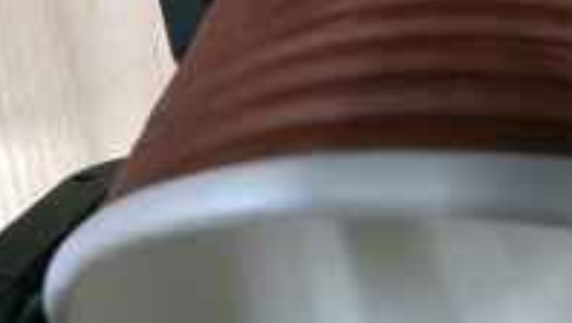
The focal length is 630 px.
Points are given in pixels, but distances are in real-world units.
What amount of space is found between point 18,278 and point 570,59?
5.5 centimetres

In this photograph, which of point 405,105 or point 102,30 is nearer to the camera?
point 405,105

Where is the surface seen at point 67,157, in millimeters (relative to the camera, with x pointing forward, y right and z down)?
(228, -74, -2)

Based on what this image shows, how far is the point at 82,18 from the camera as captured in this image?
0.719ft

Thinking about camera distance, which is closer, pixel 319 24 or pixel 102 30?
pixel 319 24

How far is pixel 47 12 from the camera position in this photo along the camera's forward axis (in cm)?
22.2

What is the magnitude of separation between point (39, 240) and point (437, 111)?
0.050 m

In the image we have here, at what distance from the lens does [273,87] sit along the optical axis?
0.152ft

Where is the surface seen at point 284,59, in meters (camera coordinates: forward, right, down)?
(0.048, 0.000, -0.008)

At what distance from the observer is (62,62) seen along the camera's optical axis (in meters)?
0.224

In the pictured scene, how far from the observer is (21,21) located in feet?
0.741

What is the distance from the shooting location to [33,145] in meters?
0.232

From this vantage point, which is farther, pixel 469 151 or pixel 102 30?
pixel 102 30

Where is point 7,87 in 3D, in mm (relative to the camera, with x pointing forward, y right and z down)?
(231, -96, -26)

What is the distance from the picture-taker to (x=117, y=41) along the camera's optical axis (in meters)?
0.217

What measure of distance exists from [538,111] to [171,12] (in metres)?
0.071

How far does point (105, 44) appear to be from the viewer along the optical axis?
0.218 m

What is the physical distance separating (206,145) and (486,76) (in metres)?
0.020

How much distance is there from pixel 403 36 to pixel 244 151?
1.4cm

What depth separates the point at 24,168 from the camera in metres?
0.234
